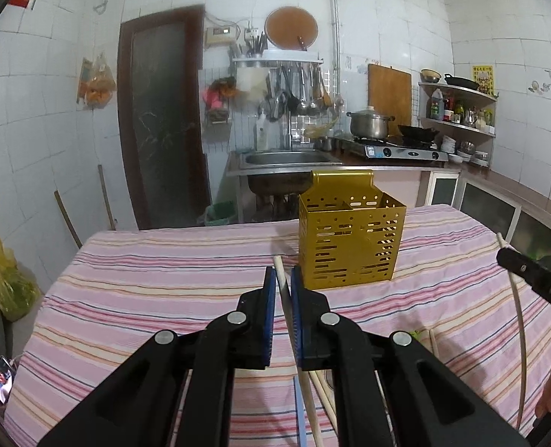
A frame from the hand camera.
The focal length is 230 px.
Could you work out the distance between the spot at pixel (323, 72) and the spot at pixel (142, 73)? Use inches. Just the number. 49.5
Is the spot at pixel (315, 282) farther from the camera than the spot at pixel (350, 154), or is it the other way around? spot at pixel (350, 154)
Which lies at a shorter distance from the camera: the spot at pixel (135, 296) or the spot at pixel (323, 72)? spot at pixel (135, 296)
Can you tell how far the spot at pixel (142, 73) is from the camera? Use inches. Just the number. 45.8
